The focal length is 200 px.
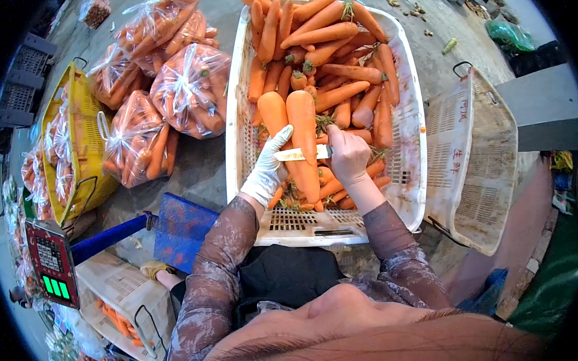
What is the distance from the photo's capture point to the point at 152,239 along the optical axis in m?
0.744

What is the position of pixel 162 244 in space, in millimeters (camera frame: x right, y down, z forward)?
(-508, 254, 653)

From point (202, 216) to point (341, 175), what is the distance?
1.726ft

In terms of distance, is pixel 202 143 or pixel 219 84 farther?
pixel 202 143

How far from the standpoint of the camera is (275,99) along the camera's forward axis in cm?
36.0

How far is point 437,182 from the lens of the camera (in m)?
0.549

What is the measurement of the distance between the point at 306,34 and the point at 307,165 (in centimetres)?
34.5

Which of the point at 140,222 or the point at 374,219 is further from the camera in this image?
the point at 140,222

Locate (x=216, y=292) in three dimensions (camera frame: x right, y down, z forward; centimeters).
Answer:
(-11.3, 17.3, 25.8)

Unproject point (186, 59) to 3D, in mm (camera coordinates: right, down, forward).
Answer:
(-305, -364, 458)

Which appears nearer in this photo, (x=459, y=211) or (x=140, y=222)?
(x=140, y=222)

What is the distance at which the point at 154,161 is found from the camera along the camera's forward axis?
54.8 centimetres

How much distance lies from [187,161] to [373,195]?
68.8 cm

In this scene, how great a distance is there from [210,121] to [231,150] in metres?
0.244

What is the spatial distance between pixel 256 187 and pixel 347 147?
0.179 meters

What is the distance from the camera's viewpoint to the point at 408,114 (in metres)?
0.458

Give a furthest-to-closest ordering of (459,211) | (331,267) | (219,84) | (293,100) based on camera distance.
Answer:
(459,211) > (219,84) > (331,267) > (293,100)

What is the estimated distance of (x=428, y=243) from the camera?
2.590ft

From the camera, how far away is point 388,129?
1.761 ft

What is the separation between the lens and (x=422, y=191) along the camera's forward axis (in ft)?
1.367

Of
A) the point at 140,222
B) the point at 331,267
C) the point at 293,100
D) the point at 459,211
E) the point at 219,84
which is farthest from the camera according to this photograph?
the point at 459,211

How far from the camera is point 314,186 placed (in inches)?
13.58

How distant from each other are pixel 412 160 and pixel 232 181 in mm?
446
